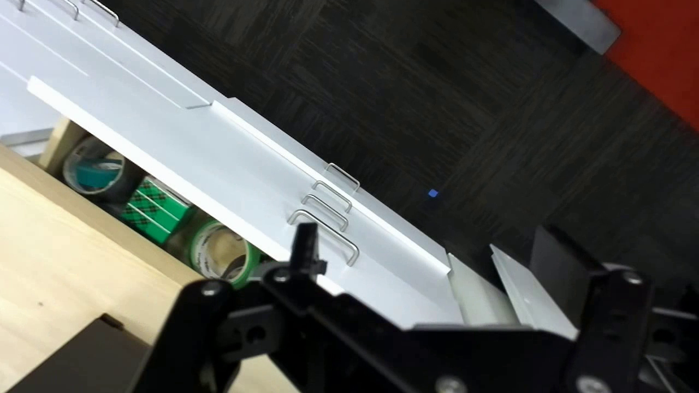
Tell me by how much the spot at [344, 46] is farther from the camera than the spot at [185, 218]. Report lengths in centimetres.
64.7cm
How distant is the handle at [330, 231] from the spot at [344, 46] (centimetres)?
81.2cm
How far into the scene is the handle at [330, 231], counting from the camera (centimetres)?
54.5cm
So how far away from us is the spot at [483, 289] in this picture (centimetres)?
114.3cm
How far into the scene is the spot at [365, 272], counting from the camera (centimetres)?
57.4cm
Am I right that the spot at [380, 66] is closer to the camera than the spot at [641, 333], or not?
no
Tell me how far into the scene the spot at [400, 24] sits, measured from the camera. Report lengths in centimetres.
115.6cm
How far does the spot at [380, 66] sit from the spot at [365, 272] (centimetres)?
79.8cm
